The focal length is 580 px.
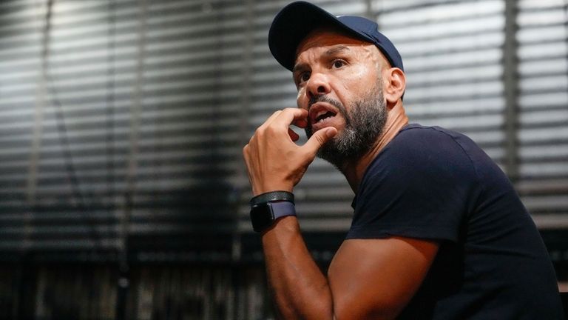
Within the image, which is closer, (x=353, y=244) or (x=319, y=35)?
(x=353, y=244)

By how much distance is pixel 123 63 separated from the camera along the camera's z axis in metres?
3.67

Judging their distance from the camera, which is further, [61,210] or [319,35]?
[61,210]

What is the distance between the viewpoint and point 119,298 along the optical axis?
3379mm

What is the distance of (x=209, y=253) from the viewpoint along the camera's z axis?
10.7ft

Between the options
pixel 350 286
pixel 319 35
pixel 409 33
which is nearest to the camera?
pixel 350 286

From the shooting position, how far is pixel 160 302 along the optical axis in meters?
3.34

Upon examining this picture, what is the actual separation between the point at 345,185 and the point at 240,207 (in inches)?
24.0

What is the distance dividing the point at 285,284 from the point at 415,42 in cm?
215

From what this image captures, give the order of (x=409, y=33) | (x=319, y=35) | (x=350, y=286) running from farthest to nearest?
1. (x=409, y=33)
2. (x=319, y=35)
3. (x=350, y=286)

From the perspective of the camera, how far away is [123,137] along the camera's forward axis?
3568mm

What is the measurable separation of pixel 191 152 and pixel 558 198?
79.0 inches

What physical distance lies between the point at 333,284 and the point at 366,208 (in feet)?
0.59

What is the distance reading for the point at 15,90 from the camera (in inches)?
153

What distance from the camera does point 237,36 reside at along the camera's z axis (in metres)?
3.49

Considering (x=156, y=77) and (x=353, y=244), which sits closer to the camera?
(x=353, y=244)

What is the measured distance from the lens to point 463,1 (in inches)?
120

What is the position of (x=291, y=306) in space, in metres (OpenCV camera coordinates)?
(0.02, 0.32, 1.25)

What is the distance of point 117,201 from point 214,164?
65cm

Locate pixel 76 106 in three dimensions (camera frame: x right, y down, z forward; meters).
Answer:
(-1.34, -0.35, 3.72)

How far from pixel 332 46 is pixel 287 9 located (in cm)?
18

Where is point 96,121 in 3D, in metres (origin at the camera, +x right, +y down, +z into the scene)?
(-1.19, -0.25, 3.66)

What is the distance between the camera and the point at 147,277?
11.1 ft
